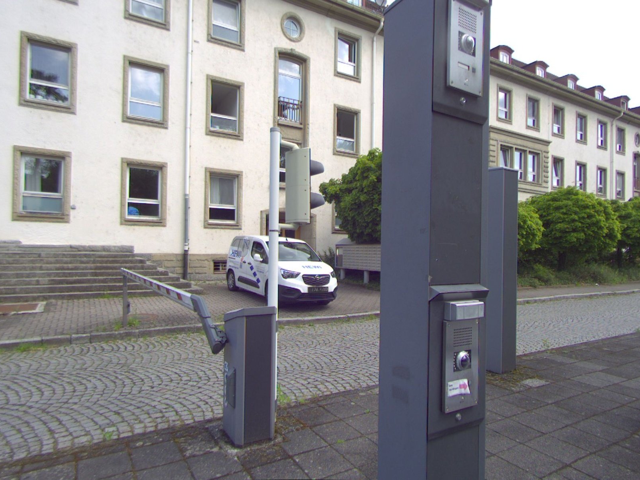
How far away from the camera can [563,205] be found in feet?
61.6

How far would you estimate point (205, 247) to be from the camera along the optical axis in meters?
15.1

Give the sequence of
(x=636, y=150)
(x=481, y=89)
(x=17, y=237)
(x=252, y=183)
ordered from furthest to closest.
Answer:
1. (x=636, y=150)
2. (x=17, y=237)
3. (x=252, y=183)
4. (x=481, y=89)

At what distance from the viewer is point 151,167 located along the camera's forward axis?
14228mm

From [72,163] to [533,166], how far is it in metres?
26.5

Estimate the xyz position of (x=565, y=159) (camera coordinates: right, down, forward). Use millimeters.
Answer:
(17369, -5463, 28828)

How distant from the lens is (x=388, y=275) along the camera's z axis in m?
15.6

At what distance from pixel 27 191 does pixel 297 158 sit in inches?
510

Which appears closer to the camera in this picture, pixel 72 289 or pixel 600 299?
pixel 72 289

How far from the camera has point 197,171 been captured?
14.9m

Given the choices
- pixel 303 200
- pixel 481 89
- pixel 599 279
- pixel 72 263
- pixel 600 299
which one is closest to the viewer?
pixel 481 89

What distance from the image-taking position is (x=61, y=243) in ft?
40.2

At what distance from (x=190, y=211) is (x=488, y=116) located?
14.5 meters

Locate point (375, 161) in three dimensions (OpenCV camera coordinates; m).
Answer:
(0.19, -0.27, 1.41)

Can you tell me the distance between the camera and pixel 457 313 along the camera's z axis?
10.2m

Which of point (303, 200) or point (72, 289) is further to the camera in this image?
point (72, 289)

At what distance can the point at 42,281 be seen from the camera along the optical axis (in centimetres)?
983

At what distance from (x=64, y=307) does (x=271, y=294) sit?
15.4 ft

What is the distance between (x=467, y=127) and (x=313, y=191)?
6.49 feet

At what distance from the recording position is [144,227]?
13.9 meters

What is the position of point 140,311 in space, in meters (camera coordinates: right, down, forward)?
(-3.98, 1.52, 8.50)

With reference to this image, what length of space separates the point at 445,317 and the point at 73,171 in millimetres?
12291

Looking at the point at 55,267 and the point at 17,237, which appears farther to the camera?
the point at 17,237
